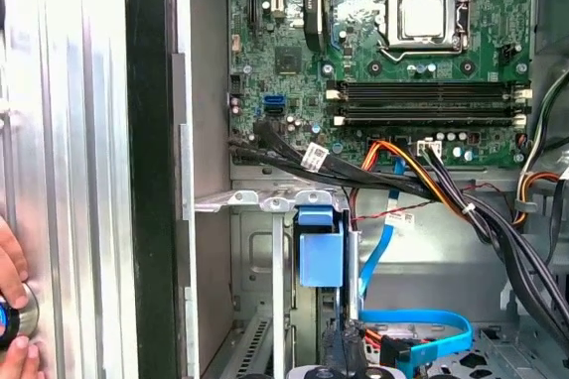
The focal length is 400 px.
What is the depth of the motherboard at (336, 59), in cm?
32.5
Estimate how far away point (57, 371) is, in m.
0.37
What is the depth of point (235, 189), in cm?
34.0
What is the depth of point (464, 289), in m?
0.35
